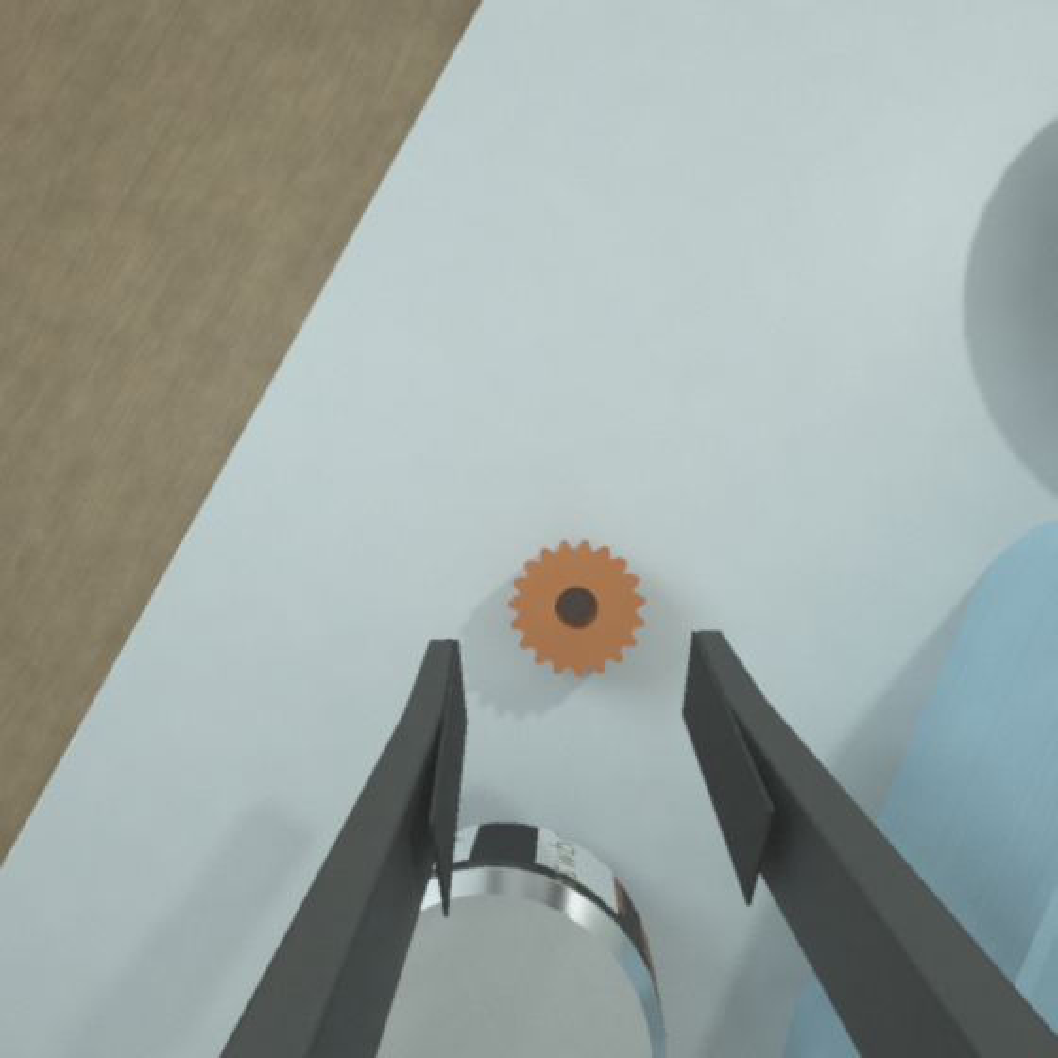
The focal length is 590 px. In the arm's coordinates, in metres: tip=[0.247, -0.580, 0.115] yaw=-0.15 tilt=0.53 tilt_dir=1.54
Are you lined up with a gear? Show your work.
Gear: pixel (577, 639)
Spot straight below the gripper: (573, 651)
Gap right in the image ≈ 0.001 m
Gap up in the image ≈ 0.003 m
Image right, in the arm's axes = (cos(yaw), sin(yaw)) = (cos(-0.15), sin(-0.15)) = (0.989, -0.149)
Image up, in the arm's axes = (-sin(yaw), cos(yaw)) = (0.149, 0.989)
Move = gap right · image right + gap up · image up = 0.001 · (0.989, -0.149) + 0.003 · (0.149, 0.989) = (0.001, 0.003) m
Goal = tip + move = (0.247, -0.580) + (0.001, 0.003) = (0.248, -0.577) m
Length of the move = √(0.001² + 0.003²) = 0.003 m
Lined up (within 0.02 m)? 0.003 < 0.02, so yes
